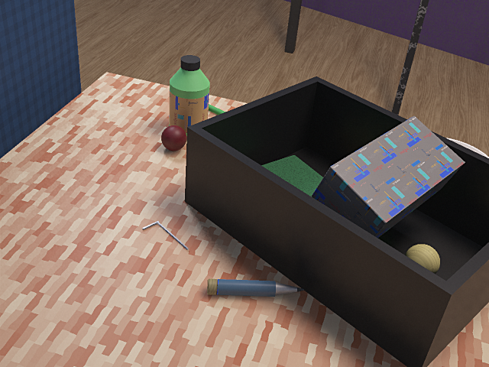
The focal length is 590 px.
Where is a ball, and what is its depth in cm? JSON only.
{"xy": [173, 138], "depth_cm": 90.5}
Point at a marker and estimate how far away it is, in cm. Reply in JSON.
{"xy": [248, 287], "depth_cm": 68.3}
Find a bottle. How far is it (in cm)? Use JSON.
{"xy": [189, 94], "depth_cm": 91.1}
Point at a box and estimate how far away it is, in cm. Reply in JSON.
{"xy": [388, 177], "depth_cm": 68.9}
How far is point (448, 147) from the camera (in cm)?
75.5
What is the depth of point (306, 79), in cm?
305.1
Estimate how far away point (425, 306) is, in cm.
58.1
